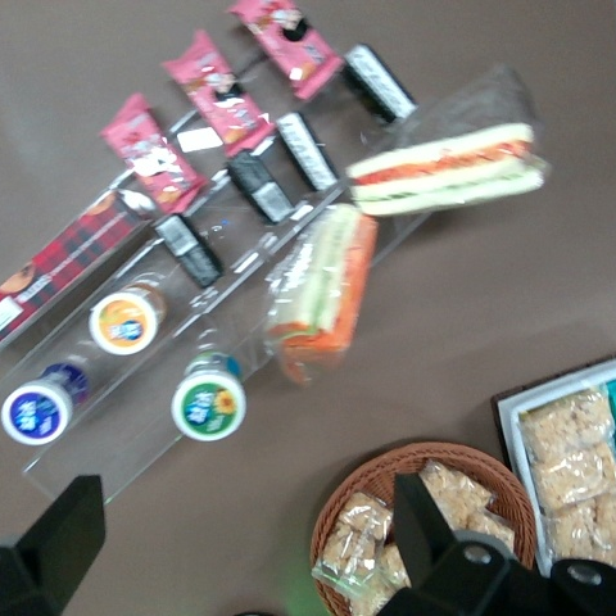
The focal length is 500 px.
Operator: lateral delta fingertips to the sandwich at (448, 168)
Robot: 0.14 meters to the right
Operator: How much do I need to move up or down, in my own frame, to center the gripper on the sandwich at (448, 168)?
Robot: 0.13 meters up
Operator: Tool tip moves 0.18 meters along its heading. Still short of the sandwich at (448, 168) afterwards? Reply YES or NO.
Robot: YES
